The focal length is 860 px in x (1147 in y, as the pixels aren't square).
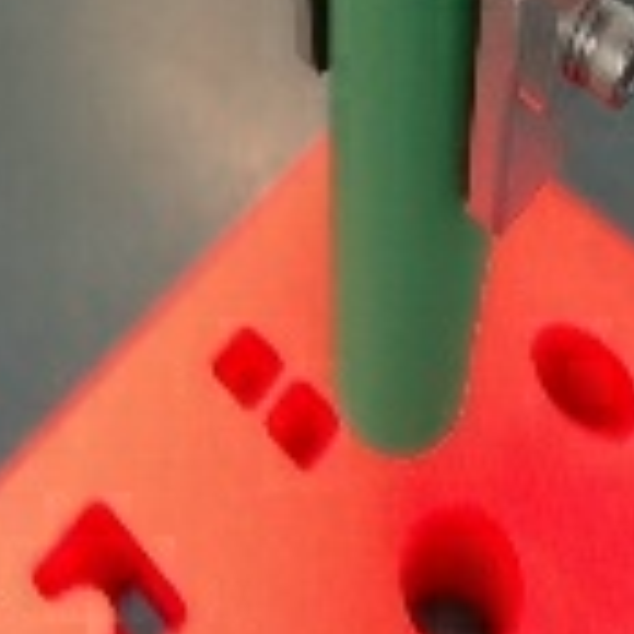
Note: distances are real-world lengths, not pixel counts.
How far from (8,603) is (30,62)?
0.801 feet

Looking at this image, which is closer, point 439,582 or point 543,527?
point 543,527

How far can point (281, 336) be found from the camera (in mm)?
286

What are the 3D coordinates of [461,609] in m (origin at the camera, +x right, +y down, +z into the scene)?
(0.048, 0.072, 0.281)

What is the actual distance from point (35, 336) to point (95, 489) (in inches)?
4.24

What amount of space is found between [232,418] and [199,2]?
23.1 cm

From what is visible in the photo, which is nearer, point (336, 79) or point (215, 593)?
point (336, 79)

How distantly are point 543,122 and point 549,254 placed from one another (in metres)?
0.182

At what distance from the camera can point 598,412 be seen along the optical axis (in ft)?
0.972

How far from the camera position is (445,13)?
0.117 m

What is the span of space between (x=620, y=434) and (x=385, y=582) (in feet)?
0.306

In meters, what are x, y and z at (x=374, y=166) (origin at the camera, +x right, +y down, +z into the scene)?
(0.010, -0.018, 0.139)

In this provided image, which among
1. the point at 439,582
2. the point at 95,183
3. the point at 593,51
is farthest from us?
the point at 95,183

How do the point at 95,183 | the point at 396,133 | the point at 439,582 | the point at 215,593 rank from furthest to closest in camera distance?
the point at 95,183 > the point at 439,582 > the point at 215,593 > the point at 396,133

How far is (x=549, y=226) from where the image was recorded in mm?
303

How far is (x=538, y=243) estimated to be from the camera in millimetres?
300

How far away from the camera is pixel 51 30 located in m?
0.440

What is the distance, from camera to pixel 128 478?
26.5cm

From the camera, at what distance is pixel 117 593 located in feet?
0.941

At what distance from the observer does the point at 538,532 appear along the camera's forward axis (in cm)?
25.2

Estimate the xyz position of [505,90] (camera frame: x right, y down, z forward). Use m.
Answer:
(0.026, -0.023, 0.115)

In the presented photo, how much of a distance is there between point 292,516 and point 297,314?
56 millimetres

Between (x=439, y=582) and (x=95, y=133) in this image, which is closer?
(x=439, y=582)
